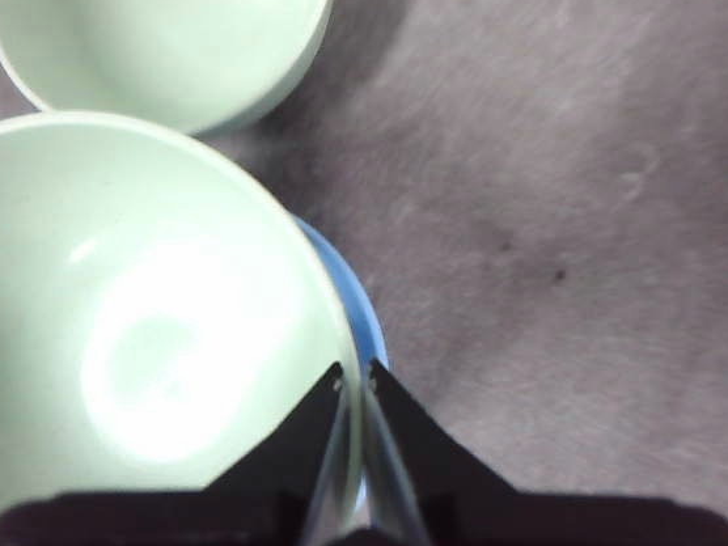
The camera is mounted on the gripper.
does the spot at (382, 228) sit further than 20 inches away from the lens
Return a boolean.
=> false
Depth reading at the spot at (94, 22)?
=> approximately 9.9 inches
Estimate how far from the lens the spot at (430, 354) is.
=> approximately 9.5 inches
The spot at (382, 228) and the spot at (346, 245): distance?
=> approximately 0.7 inches
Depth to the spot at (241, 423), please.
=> approximately 6.8 inches
